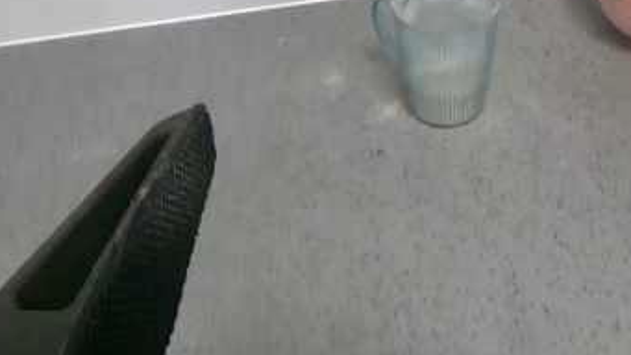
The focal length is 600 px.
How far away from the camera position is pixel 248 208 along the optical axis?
1.612ft

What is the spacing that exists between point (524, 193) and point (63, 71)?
0.49 meters

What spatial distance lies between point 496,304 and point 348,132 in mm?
203

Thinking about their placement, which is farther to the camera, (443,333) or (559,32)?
(559,32)

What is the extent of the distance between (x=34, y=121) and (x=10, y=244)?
148mm

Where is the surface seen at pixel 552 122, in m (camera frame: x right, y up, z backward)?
(0.204, 0.047, -0.492)

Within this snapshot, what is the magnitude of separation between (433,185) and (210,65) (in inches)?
10.96

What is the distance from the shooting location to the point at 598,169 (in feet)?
1.49

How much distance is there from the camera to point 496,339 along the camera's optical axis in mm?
383

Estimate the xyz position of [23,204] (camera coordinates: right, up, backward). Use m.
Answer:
(-0.246, -0.022, -0.538)

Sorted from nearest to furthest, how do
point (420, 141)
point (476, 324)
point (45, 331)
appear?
point (45, 331) < point (476, 324) < point (420, 141)

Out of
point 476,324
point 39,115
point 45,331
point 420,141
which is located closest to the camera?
point 45,331

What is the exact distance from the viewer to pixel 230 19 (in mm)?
669

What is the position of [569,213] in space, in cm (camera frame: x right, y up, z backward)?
(19.2, -2.7, -43.3)

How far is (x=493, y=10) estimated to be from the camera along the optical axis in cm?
44.8

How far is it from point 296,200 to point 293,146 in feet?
0.20

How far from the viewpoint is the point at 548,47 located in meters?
0.55

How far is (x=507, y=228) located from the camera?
0.44 meters

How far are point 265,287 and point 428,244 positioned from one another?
122 mm

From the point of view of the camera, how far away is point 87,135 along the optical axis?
0.58 metres

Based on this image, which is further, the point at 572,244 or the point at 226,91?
the point at 226,91

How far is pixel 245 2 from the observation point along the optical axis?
669 mm

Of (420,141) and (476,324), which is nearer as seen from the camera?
(476,324)
